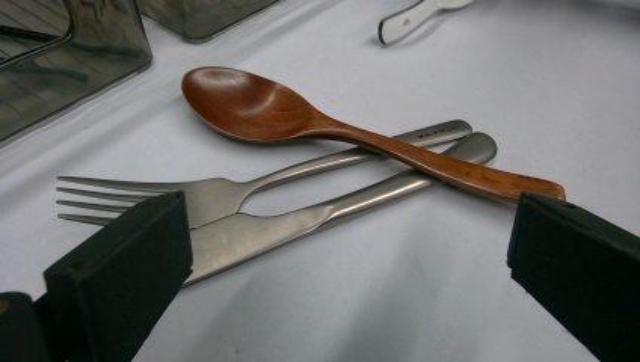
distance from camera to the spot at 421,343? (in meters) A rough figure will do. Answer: About 0.12 meters
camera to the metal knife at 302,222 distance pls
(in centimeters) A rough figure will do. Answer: About 14 centimeters
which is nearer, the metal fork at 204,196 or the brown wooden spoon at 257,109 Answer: The metal fork
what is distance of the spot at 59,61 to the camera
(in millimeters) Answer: About 144 millimeters
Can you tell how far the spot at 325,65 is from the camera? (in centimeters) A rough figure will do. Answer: About 21 centimeters
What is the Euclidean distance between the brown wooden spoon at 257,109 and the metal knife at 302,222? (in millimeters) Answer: About 62 millimeters
